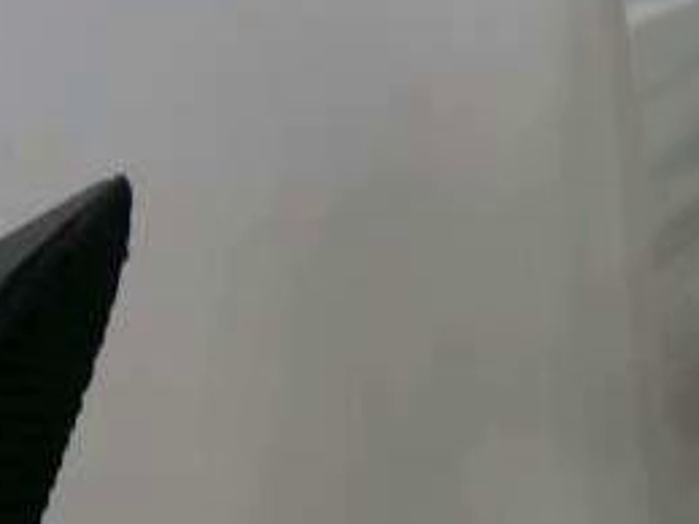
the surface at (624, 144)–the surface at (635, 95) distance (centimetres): 2.6
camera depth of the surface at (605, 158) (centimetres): 46.2
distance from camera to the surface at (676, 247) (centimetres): 45.2
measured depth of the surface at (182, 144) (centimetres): 43.8
